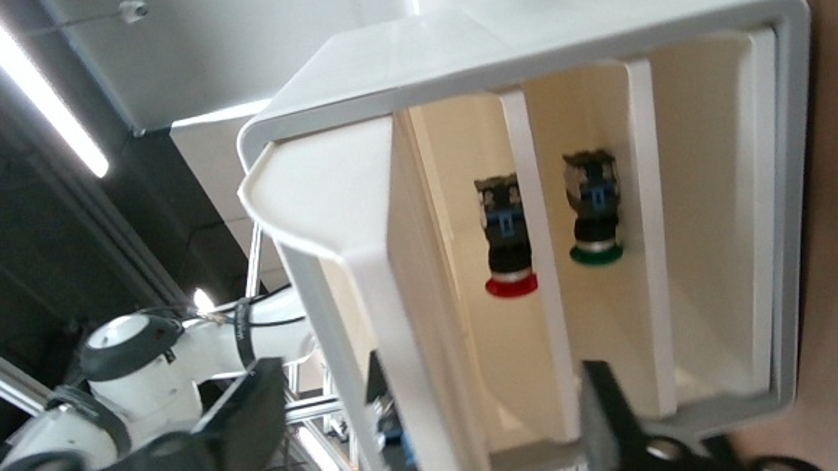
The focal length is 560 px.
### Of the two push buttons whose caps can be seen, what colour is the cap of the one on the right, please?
Green

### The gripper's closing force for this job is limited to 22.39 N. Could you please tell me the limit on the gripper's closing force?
22.39 N

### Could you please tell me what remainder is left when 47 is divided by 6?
5

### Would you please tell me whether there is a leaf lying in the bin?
No, there isn't.

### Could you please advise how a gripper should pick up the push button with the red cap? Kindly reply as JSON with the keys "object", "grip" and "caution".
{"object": "red-capped push button", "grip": "hold the black body gently from opposite sides", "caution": "avoid pressing the cap or knocking the compartment dividers"}

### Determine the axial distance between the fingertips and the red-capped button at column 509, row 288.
It's 21.0 centimetres.

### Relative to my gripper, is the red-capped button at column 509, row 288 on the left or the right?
Should be right.

